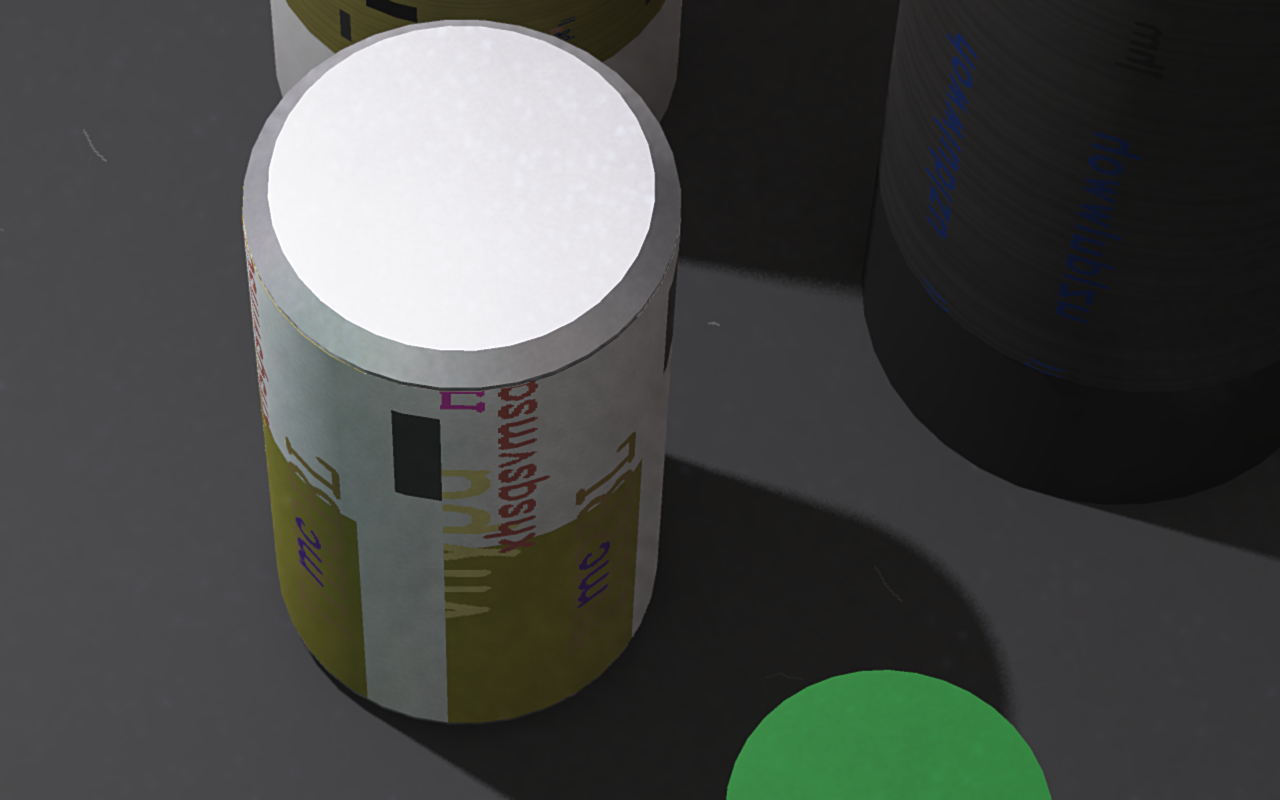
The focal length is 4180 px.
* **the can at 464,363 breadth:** 6.4 cm.
